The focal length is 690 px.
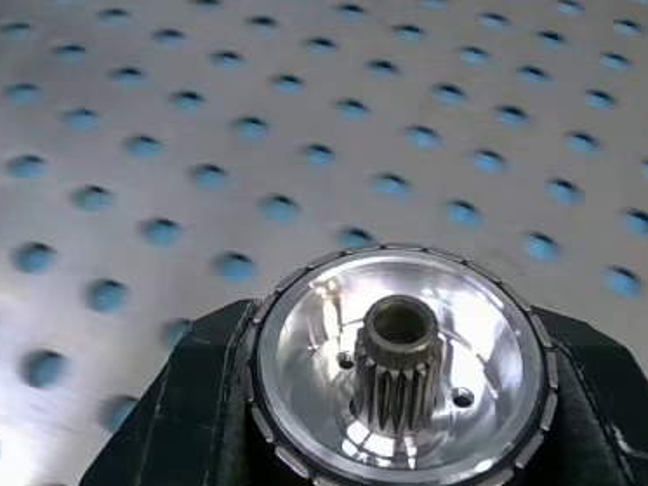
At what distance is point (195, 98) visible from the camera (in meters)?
0.15

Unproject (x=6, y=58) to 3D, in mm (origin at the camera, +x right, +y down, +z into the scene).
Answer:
(-72, -42, 150)

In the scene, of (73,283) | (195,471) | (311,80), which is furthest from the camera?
(311,80)

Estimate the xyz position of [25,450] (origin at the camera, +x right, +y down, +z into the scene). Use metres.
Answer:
(-0.044, 0.031, 0.098)

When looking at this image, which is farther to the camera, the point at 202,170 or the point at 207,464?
the point at 202,170

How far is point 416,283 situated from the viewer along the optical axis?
0.09 metres

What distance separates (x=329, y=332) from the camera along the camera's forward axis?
3.32 inches

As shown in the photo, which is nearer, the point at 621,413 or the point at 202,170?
the point at 621,413

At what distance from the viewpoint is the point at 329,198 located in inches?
5.14

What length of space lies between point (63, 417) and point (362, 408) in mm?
51

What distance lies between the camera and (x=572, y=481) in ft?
0.24

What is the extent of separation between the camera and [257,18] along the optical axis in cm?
16.4

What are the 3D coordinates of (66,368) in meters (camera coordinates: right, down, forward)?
(-0.041, 0.020, 0.106)

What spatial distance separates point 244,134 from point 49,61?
4.9 cm

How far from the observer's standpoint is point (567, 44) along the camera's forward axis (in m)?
0.17

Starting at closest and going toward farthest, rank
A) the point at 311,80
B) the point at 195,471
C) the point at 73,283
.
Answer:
the point at 195,471 < the point at 73,283 < the point at 311,80

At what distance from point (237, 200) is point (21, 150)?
45mm

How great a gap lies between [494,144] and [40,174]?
91mm

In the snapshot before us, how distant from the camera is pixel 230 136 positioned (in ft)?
0.45

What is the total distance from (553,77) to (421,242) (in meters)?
0.06

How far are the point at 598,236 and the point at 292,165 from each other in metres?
0.06

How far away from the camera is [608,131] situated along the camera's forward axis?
0.15m

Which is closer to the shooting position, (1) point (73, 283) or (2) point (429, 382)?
(2) point (429, 382)
